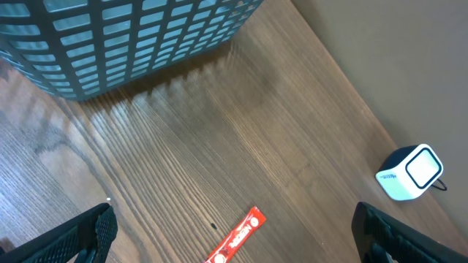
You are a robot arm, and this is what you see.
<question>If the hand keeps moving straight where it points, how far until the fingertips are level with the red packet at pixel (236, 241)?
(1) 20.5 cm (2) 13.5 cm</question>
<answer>1</answer>
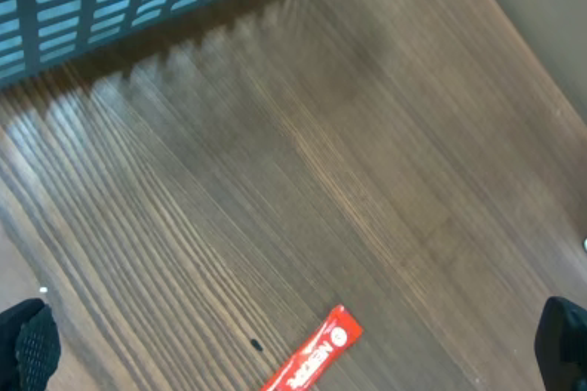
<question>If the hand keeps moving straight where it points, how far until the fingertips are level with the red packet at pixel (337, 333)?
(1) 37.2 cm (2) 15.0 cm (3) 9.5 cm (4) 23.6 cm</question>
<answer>4</answer>
